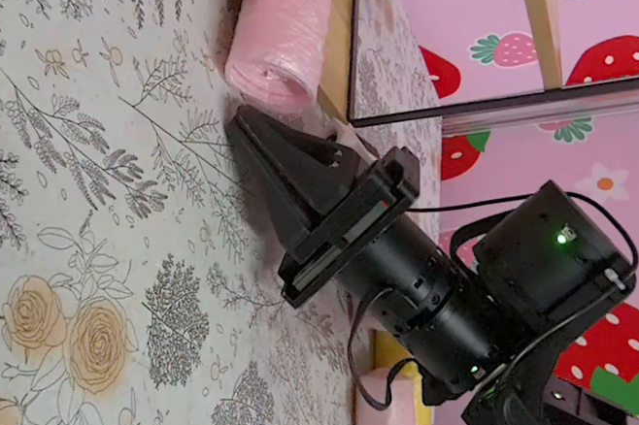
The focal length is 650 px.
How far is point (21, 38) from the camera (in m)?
0.258
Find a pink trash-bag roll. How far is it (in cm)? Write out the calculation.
Pixel: (272, 68)
Opposite edges: (239, 16), (324, 38)
Span in the image = sqrt((324 - 239)**2 + (38 - 16)**2) = 88 px
Real span ~ 5.3 cm
Distance from the camera = focal length * real span / span in the image = 650 * 5.3 / 88 = 39.1 cm
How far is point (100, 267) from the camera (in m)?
0.287
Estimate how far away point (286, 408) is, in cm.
43.0
